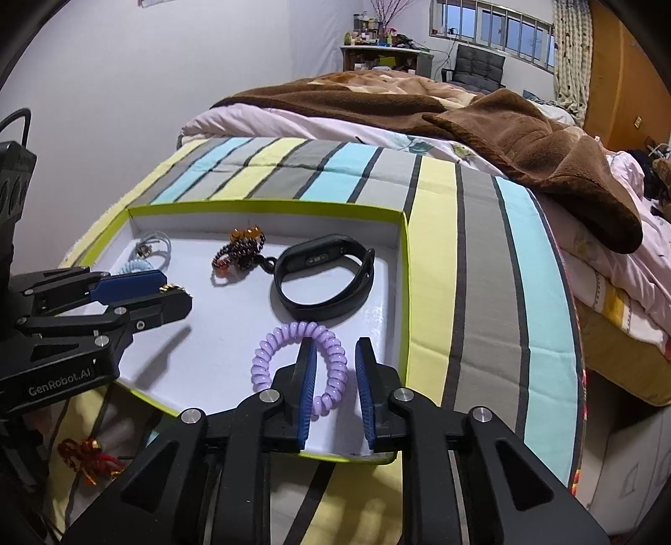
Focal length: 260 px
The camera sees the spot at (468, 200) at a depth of 23.2 cm.
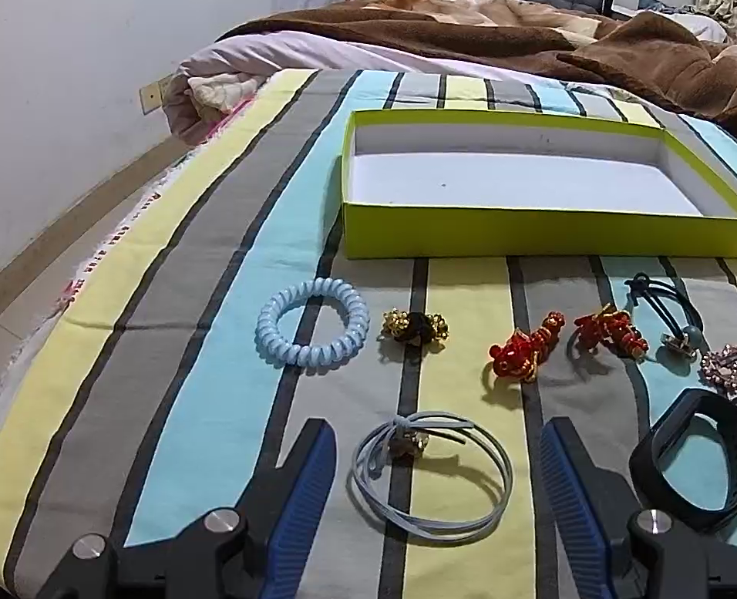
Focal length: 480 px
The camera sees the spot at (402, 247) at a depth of 25.4 cm.
